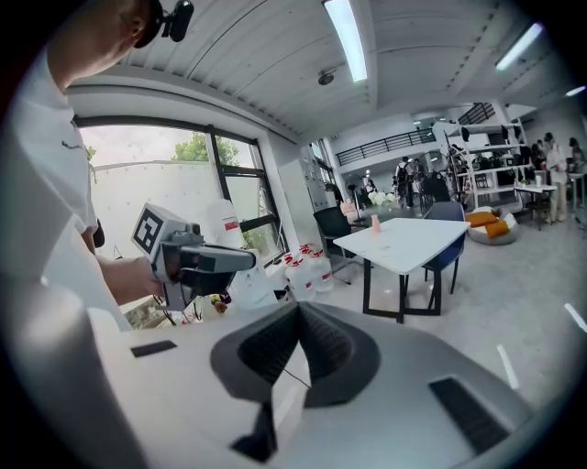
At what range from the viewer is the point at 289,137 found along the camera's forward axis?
8.922 feet

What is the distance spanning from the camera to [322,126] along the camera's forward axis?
2715 millimetres

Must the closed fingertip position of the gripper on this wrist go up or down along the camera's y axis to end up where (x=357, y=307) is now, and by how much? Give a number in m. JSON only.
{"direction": "down", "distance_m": 0.706}

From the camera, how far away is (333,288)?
168.7cm

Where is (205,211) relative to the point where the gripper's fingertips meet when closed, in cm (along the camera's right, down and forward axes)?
(-74.6, -22.4, 87.2)

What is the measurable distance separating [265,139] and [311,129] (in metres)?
1.384

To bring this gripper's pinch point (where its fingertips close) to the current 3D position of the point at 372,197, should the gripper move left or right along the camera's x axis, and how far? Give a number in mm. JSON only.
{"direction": "right", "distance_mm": 538}

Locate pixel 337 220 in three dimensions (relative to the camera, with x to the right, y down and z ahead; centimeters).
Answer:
(54.9, -17.8, 198.2)

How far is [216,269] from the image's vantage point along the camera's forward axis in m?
0.171

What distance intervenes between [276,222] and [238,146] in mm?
1485

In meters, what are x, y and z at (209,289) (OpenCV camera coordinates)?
(-0.154, 0.099, 0.202)

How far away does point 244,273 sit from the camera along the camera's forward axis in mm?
1079

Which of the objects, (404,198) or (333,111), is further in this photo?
(404,198)

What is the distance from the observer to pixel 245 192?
80.83 inches

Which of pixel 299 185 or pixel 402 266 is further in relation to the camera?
pixel 299 185

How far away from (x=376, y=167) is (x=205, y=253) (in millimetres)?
8220

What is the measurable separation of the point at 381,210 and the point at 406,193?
127.3 centimetres

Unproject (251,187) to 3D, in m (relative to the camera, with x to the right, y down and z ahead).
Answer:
(-0.803, -0.759, 2.186)

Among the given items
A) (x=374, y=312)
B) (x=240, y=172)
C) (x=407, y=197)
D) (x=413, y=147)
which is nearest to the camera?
(x=374, y=312)

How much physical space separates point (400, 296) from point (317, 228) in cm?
162.3

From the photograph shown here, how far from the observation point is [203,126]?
4.515 ft

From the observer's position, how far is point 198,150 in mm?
1380

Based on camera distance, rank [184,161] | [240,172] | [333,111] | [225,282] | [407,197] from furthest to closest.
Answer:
1. [407,197]
2. [333,111]
3. [240,172]
4. [184,161]
5. [225,282]

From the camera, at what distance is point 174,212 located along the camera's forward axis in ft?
3.674

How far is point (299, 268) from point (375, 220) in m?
0.980

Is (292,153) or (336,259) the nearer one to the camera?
(336,259)

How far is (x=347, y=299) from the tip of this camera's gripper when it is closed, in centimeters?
156.7
